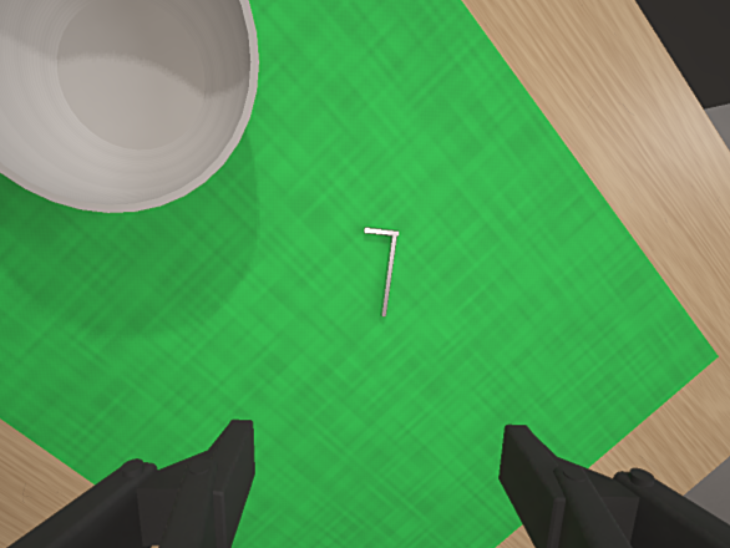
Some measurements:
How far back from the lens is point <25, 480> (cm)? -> That's 20.6 cm.
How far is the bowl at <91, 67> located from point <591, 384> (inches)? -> Roughly 12.1 in.
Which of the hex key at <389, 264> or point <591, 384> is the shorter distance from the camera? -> The hex key at <389, 264>.
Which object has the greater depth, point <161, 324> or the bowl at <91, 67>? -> Looks like point <161, 324>.
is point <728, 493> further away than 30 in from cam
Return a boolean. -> true
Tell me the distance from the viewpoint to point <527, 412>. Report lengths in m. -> Looks like 0.246 m.
